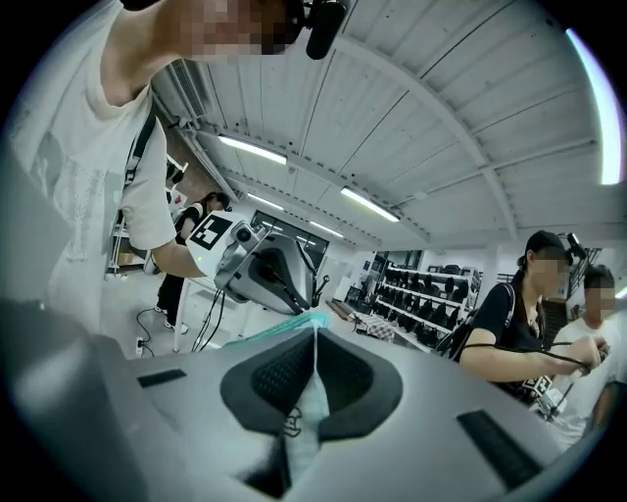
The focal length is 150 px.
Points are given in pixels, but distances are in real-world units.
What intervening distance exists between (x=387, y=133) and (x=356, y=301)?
579.0cm

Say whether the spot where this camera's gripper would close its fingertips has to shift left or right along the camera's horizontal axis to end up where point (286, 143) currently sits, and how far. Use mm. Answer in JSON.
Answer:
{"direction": "left", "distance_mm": 498}

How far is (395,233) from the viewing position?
380.7 cm

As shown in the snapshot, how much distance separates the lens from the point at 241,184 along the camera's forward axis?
14.026 ft

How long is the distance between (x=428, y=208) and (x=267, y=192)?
4.094 m

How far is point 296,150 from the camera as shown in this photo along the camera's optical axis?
224.0cm

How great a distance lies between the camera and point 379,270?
602.0cm

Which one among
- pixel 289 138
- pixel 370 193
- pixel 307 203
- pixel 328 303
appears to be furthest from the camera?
pixel 328 303

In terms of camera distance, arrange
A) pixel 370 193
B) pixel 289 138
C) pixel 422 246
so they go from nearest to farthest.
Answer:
1. pixel 289 138
2. pixel 370 193
3. pixel 422 246

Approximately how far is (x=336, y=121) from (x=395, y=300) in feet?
11.001

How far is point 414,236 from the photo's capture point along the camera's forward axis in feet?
10.610

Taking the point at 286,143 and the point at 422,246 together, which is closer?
the point at 286,143

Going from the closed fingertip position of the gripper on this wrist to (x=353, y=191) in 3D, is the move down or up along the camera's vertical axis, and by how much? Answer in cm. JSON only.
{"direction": "up", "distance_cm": 105.4}

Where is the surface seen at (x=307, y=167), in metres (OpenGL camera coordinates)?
(-0.165, 1.543, -2.389)

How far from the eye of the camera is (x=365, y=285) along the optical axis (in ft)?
19.356

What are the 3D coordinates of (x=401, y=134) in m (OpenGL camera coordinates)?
(0.966, 1.364, -1.273)

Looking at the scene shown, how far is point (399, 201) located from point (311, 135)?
192.0cm

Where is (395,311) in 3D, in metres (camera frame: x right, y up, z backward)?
(1.683, -1.218, -2.824)

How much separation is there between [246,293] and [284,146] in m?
2.854

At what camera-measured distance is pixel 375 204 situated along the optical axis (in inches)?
89.97

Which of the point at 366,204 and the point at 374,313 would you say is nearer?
the point at 366,204

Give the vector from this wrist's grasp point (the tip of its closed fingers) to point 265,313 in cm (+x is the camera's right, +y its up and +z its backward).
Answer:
(-102.5, -113.1, -265.5)

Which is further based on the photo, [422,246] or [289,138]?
[422,246]

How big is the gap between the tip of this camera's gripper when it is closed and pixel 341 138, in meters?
2.298

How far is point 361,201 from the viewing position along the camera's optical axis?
2.363 m

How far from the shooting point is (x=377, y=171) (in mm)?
2023

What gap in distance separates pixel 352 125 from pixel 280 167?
192.9cm
